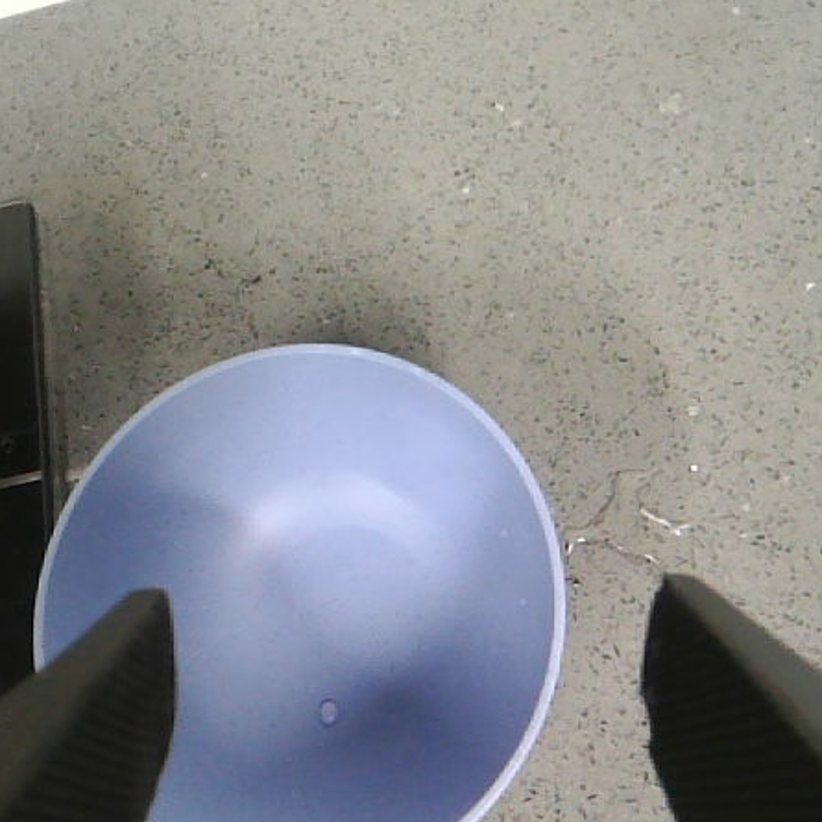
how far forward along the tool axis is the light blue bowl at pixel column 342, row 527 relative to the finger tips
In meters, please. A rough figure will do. Approx. 0.19 m
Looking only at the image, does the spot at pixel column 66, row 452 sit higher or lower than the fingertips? Higher
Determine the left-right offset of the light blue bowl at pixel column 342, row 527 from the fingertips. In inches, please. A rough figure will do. Left: 1 in
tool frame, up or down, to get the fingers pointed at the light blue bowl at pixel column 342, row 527 Down
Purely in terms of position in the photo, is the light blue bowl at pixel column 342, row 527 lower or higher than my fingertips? Higher
